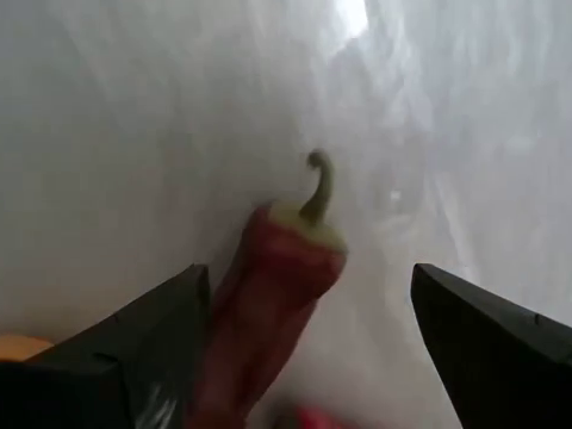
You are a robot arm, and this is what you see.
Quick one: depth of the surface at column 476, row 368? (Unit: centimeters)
7.8
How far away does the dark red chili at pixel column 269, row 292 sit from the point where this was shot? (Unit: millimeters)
116
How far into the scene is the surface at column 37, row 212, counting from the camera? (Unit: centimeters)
13.8
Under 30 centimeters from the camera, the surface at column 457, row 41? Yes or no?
yes
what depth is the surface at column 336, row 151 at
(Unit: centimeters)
13.6
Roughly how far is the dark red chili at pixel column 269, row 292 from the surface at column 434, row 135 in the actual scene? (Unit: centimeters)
7.9
